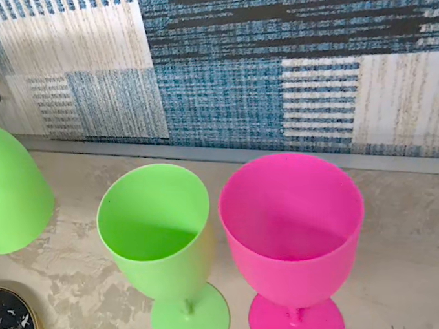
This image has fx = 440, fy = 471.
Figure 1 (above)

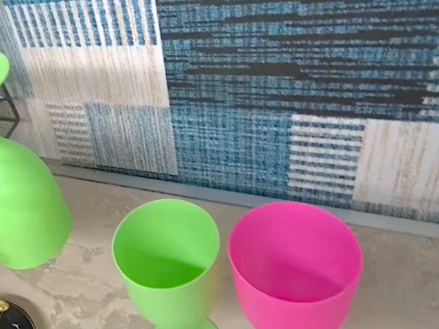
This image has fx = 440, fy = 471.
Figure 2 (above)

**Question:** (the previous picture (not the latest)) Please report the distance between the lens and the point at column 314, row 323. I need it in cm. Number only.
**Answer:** 44.3

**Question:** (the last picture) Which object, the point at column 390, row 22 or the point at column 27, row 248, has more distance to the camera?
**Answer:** point at column 390, row 22

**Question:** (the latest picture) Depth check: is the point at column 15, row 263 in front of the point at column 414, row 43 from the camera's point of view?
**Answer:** yes

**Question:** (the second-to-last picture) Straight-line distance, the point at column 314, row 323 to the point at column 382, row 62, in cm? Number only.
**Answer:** 24.3

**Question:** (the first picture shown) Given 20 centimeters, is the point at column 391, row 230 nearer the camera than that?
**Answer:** no

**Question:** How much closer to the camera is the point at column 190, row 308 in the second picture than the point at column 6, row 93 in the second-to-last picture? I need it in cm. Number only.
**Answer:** 26.8

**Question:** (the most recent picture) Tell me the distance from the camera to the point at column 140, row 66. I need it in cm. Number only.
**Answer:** 55.4

